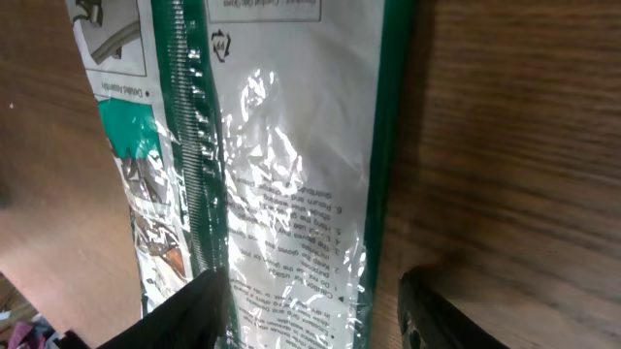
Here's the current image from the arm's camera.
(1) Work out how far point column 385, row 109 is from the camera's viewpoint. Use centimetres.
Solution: Estimated at 7.7 cm.
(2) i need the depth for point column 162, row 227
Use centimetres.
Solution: Around 13.2 cm.
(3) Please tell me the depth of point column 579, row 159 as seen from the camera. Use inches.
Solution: The camera is 2.6 in from point column 579, row 159.
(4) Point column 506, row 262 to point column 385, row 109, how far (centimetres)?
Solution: It comes to 5.0 cm.
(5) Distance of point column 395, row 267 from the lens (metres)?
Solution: 0.098 m or so.
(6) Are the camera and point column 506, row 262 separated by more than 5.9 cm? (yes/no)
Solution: Yes
